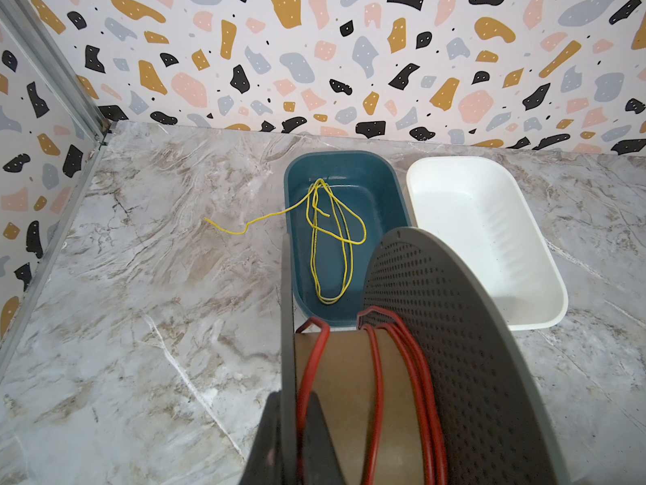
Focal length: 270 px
Prompt: From where the camera sits, does the counter at 123,336 lie nearer than the spool at 460,336? (yes/no)
Response: no

Prompt: How far away does the point at 478,172 sit from the point where this was shot?
Response: 457 mm

Prompt: With the point at 72,421 as zero, what's the depth of the blue tub at 376,197?
Response: 175 mm

Prompt: Give the depth of the point at 169,455 relative to the camera.
Response: 279 mm

